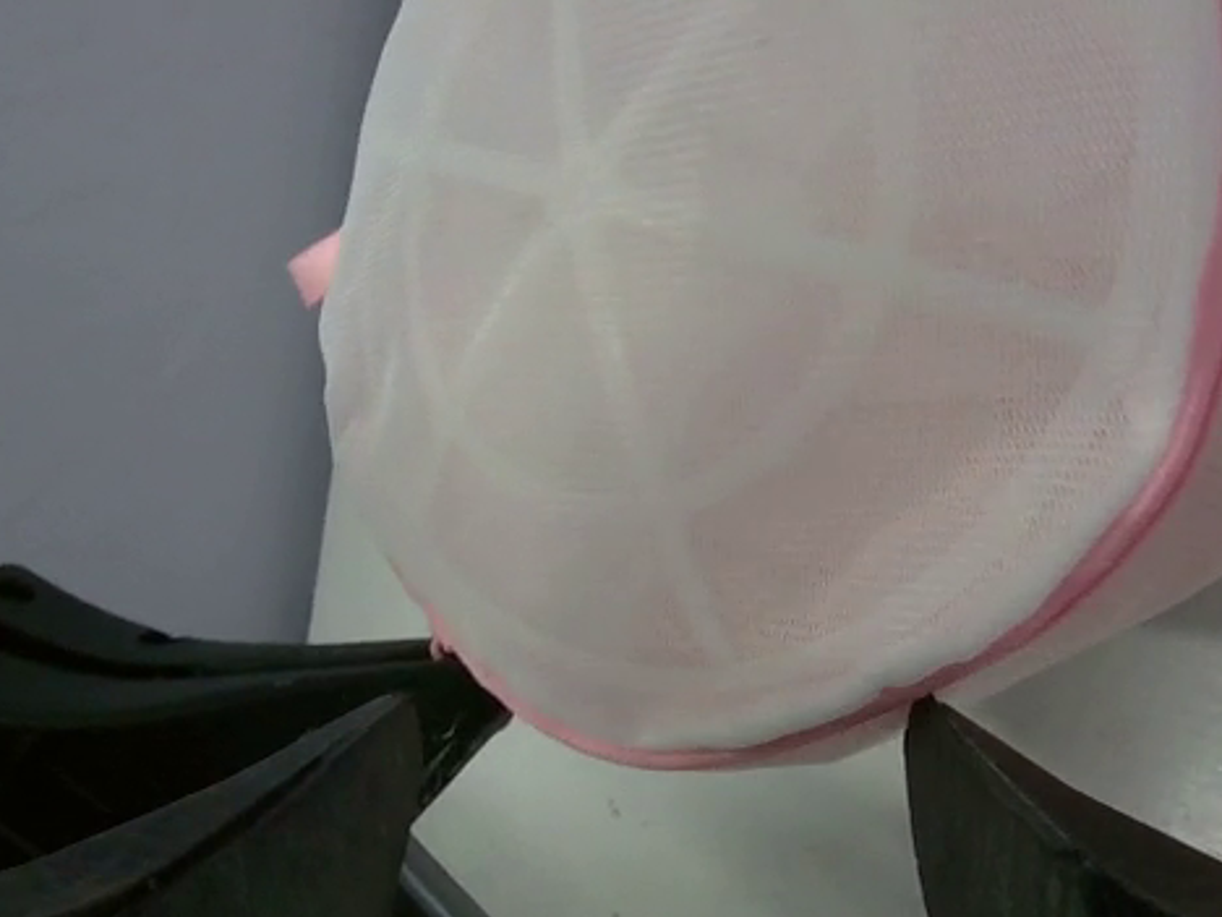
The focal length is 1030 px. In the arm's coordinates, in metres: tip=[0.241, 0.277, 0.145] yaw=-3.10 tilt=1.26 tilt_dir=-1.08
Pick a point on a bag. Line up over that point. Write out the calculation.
Bag: pixel (831, 343)
Spot straight below the gripper: (658, 725)
Offset right in the image ≈ 0.041 m
Offset up in the image ≈ 0.044 m
Image right, in the arm's axes = (cos(yaw), sin(yaw)) = (cos(-3.10), sin(-3.10)) = (-0.999, -0.042)
Image up, in the arm's axes = (-sin(yaw), cos(yaw)) = (0.042, -0.999)
Move = offset right × image right + offset up × image up = 0.041 × (-0.999, -0.042) + 0.044 × (0.042, -0.999) = (-0.039, -0.046) m
Goal = tip + move = (0.241, 0.277) + (-0.039, -0.046) = (0.202, 0.231) m
Distance to move = √((-0.039)² + (-0.046)²) = 0.060 m
Already lined up (within 0.02 m)? 0.060 ≥ 0.02, so no
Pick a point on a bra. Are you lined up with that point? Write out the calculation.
Bra: pixel (883, 369)
Spot straight below the gripper: (658, 725)
Offset right in the image ≈ 0.046 m
Offset up in the image ≈ 0.040 m
Image right, in the arm's axes = (cos(yaw), sin(yaw)) = (cos(-3.10), sin(-3.10)) = (-0.999, -0.042)
Image up, in the arm's axes = (-sin(yaw), cos(yaw)) = (0.042, -0.999)
Move = offset right × image right + offset up × image up = 0.046 × (-0.999, -0.042) + 0.040 × (0.042, -0.999) = (-0.044, -0.042) m
Goal = tip + move = (0.241, 0.277) + (-0.044, -0.042) = (0.197, 0.235) m
Distance to move = √((-0.044)² + (-0.042)²) = 0.061 m
Lined up (within 0.02 m)? 0.061 ≥ 0.02, so no
